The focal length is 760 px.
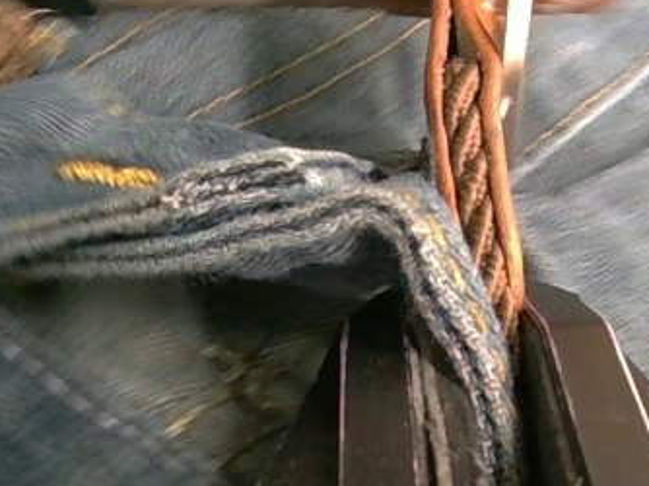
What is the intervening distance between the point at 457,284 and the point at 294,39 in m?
0.089

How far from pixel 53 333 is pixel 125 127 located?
2.9cm

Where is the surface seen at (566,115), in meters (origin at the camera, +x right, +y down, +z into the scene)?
(0.044, -0.023, 0.136)

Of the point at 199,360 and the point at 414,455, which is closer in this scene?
the point at 414,455

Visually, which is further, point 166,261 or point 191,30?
point 191,30

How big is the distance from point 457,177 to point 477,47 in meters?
0.017

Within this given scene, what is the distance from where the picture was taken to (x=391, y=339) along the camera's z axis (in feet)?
0.234

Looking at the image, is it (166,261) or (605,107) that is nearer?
(166,261)

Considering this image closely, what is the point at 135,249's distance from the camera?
81 millimetres

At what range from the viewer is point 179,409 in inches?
3.90

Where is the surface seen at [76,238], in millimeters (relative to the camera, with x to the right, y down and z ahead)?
(-26, -1, 82)

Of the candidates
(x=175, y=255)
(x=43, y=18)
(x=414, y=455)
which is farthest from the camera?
(x=43, y=18)

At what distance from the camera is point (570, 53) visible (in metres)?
0.144

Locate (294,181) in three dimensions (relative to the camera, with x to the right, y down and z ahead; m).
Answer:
(-0.003, -0.006, 0.078)

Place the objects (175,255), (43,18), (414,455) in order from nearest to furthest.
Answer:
1. (414,455)
2. (175,255)
3. (43,18)

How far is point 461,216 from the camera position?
0.078m

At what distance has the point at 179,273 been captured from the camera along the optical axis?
0.081 metres

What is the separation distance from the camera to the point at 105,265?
0.270ft

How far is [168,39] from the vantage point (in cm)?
14.3

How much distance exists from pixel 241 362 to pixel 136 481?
0.019 m

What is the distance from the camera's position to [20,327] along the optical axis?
102 mm

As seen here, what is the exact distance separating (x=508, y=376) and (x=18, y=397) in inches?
2.46

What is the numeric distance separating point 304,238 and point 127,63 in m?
0.078
